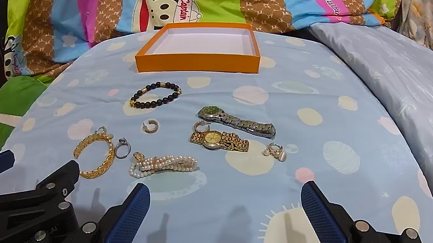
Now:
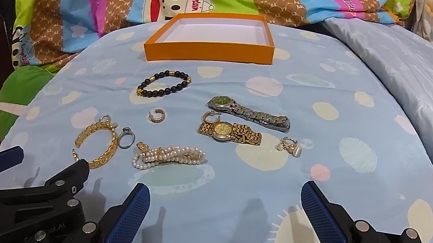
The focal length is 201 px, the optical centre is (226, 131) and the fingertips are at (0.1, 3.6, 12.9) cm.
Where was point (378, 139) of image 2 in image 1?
[361, 142]
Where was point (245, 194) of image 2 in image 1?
[235, 198]
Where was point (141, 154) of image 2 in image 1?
[138, 164]
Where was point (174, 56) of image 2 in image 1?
[164, 68]
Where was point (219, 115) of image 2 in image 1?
[209, 125]
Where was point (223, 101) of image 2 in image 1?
[212, 111]
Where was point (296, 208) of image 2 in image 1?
[283, 209]
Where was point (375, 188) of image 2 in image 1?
[359, 188]
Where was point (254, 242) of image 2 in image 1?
[244, 242]
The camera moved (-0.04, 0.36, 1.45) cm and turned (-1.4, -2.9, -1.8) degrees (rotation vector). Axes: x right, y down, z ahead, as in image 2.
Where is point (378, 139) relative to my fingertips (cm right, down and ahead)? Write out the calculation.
In image 1: (361, 142)
Lens distortion: too large to triangulate
Depth ~ 19.0 cm
Right of the camera ~ 18.3 cm
Down from the camera ~ 1.0 cm
From the fingertips = (right, down, depth) - fingertips = (18.3, 1.0, 19.0) - (0.1, 3.6, 12.9) = (18.2, -2.6, 6.1) cm
Between the fingers? no
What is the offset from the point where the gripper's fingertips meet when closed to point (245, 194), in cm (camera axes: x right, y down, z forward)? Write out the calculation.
In image 1: (235, 198)
Lens distortion: small
With the camera's turn undone = (235, 198) rotated by (1.4, 2.9, 1.8) degrees = (243, 193)
Disparity in x = 243 - 245 = -2 px, too small to triangulate
Depth ~ 15.3 cm
Right of the camera ~ 1.5 cm
Down from the camera ~ 5.0 cm
From the fingertips = (right, down, depth) - fingertips = (1.5, 5.0, 15.3) - (0.1, 3.6, 12.9) = (1.4, 1.4, 2.4) cm
Between the fingers? no
